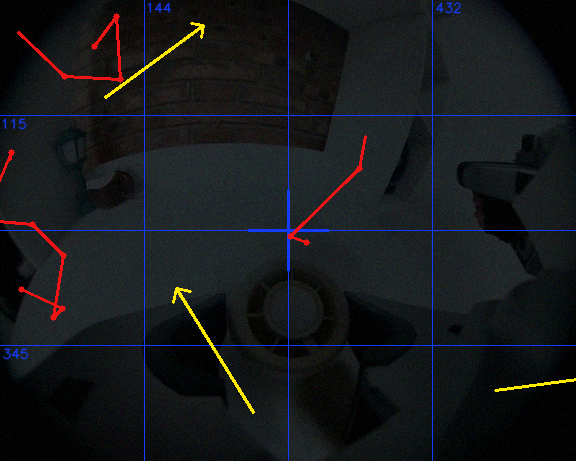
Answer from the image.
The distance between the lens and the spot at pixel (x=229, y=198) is 25 centimeters.
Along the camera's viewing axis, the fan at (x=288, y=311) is 8 centimeters out.
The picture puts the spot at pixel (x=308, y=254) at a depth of 18 centimeters.
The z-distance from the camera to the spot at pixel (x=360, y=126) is 28 centimeters.
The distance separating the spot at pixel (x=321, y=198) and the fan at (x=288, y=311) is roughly 27 centimeters.
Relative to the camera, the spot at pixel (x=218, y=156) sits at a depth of 29 centimeters.
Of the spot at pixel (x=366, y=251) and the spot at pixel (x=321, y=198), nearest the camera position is the spot at pixel (x=366, y=251).
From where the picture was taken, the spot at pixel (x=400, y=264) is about 19 centimeters away.
